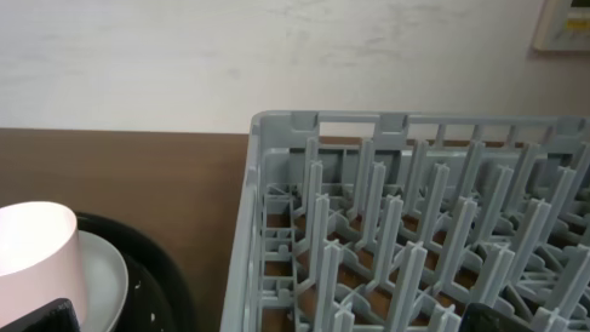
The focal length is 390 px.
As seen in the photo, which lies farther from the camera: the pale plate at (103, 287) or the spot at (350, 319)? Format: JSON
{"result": "pale plate at (103, 287)"}
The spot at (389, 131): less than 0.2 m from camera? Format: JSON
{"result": false}
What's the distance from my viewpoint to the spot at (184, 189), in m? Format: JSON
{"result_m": 0.474}
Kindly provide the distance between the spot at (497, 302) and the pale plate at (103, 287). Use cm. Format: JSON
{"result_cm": 31.0}
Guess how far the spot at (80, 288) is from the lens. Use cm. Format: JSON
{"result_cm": 25.9}
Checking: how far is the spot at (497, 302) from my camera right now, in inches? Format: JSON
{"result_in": 12.0}
